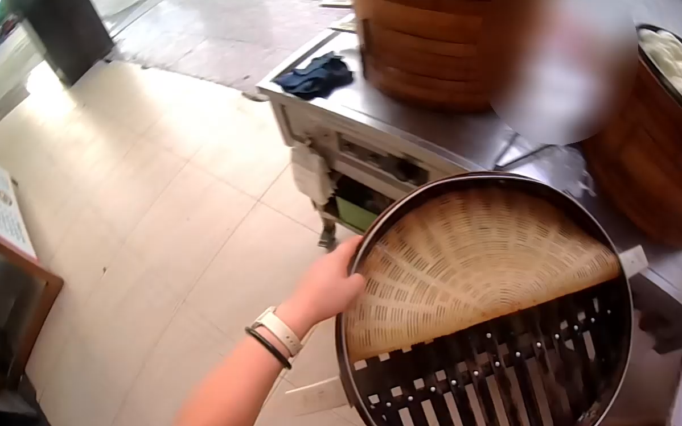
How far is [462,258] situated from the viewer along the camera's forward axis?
1.467 feet

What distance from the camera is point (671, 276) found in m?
0.442

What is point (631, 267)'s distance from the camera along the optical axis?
16.05 inches

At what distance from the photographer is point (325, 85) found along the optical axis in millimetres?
757

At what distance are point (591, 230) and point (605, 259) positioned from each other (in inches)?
2.01

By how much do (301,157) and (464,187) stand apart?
536 mm

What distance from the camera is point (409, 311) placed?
1.348ft

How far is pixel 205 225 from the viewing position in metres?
1.596

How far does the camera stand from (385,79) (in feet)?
2.396

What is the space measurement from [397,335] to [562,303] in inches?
9.64

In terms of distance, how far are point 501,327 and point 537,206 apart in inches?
7.30

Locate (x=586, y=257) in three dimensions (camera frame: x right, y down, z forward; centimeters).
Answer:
(33.3, 5.1, 38.7)

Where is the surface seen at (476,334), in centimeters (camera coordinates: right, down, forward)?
(18.1, 16.0, 42.1)

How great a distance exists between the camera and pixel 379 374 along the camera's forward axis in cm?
42.2

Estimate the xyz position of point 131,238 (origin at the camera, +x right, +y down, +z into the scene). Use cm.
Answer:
(-113.8, 10.1, 164.6)

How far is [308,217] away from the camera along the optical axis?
1.549 meters
